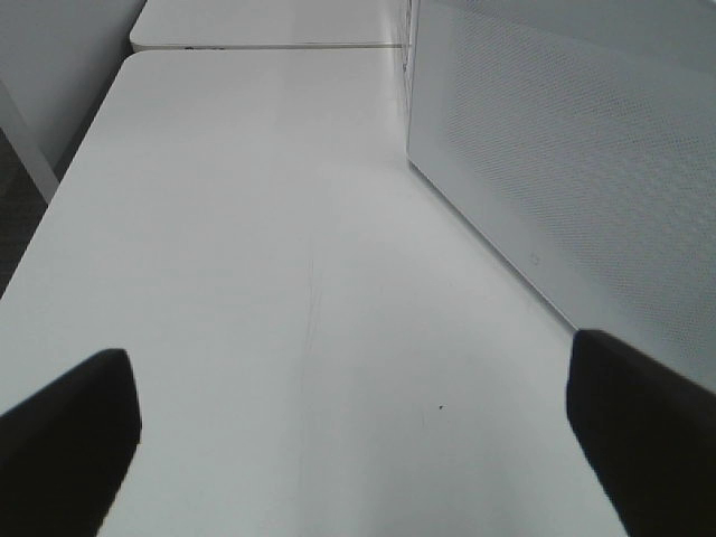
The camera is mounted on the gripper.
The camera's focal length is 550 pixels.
From the viewpoint of this photo, the point at x=568, y=518 is 33.2 centimeters away.
From the viewpoint of this photo, the point at x=396, y=338 is 41.9 centimeters away.
From the viewpoint of this photo, the point at x=566, y=242 is 38.2 centimeters away.
From the viewpoint of this photo, the point at x=620, y=82 is 29.6 centimeters away.
From the viewpoint of this photo, the point at x=383, y=160 is 55.8 centimeters away.
From the viewpoint of this photo, the point at x=283, y=107 is 62.2 centimeters away.
As the crow flies, the point at x=283, y=107 to the point at x=396, y=338 is 32.3 centimeters.
Straight-line distance, the point at x=383, y=160 to the point at x=470, y=453: 30.0 centimeters.
